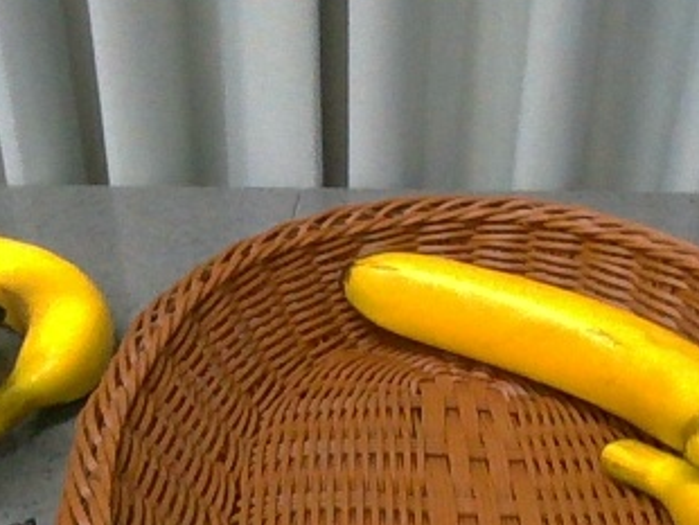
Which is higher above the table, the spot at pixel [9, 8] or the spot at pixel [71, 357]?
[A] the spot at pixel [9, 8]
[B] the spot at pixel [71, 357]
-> A
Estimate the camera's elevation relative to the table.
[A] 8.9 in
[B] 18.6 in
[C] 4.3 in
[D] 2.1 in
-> A
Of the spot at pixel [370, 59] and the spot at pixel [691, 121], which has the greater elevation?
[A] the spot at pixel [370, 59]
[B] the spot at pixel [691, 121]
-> A
